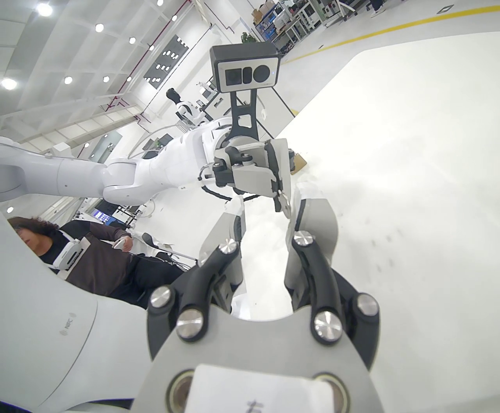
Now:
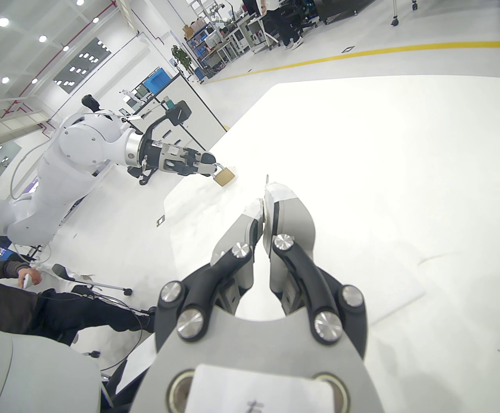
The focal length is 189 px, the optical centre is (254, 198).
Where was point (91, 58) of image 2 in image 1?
[172, 54]
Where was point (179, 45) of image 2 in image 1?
[248, 31]
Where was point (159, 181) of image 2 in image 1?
hidden
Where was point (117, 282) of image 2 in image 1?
[190, 253]
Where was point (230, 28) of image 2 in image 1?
[299, 5]
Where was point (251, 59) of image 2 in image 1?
[322, 34]
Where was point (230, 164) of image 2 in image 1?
[302, 150]
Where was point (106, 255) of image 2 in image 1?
[181, 230]
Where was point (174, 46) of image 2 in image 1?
[243, 33]
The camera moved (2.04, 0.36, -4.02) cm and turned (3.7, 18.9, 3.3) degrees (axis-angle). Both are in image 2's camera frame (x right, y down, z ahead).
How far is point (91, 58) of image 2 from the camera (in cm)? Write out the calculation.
Match in image 1: (172, 54)
Lens distortion: too large to triangulate
Depth by eye ≈ 441.0 cm
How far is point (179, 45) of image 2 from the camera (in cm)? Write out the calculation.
Match in image 1: (248, 31)
Lens distortion: too large to triangulate
Depth by eye ≈ 494.7 cm
